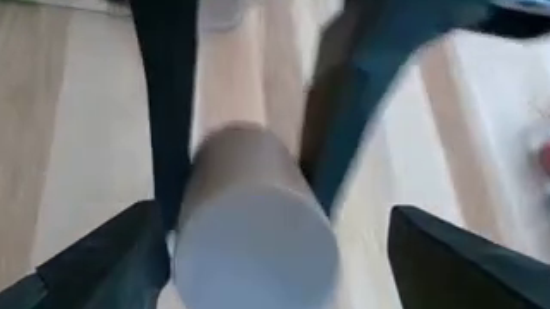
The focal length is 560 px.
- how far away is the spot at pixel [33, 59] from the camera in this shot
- The camera is 334 millimeters from the spot at pixel [33, 59].
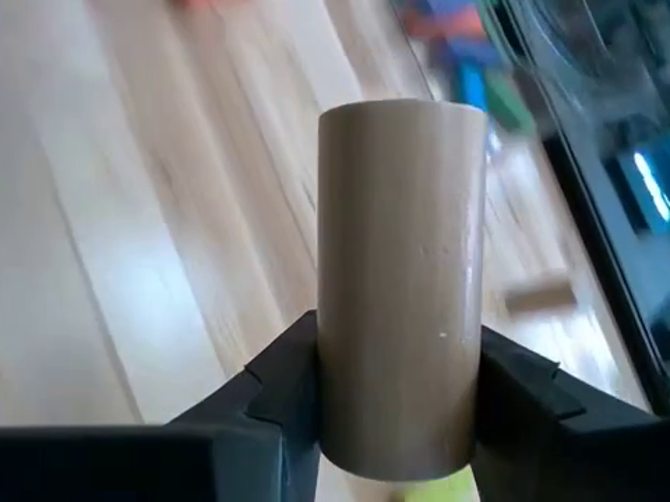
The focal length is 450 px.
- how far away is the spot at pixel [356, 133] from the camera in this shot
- The camera is 76 millimeters from the spot at pixel [356, 133].
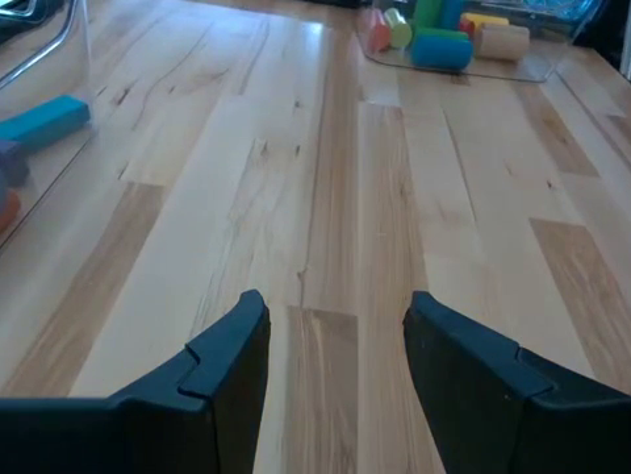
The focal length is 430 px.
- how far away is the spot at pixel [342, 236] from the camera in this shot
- The camera is 277 millimeters from the spot at pixel [342, 236].
